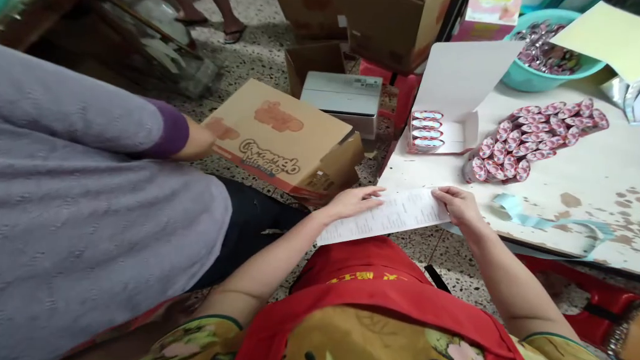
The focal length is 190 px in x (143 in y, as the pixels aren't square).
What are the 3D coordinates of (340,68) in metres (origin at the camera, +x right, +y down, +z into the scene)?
(0.129, -0.826, 1.157)

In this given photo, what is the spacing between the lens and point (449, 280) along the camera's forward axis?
95.6 centimetres

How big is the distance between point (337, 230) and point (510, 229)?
51.7cm

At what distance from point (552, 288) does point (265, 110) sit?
1.906 m

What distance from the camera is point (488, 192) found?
0.480 m

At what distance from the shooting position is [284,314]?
6.72 inches

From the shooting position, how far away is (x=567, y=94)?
17.98 inches

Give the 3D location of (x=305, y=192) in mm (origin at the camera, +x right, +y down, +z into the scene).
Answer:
(-44, 56, 686)

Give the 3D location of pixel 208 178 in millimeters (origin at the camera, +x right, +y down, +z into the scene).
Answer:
(-195, -1, 421)

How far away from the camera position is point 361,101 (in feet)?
2.625

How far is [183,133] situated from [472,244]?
0.489 metres

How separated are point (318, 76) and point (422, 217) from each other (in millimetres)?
855

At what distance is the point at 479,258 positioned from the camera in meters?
0.269

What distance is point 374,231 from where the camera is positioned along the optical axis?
39.1cm

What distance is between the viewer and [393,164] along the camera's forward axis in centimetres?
57.3

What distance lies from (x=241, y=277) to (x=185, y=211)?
0.154 metres

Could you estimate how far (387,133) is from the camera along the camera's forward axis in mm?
1216

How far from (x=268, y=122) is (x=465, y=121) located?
598 millimetres
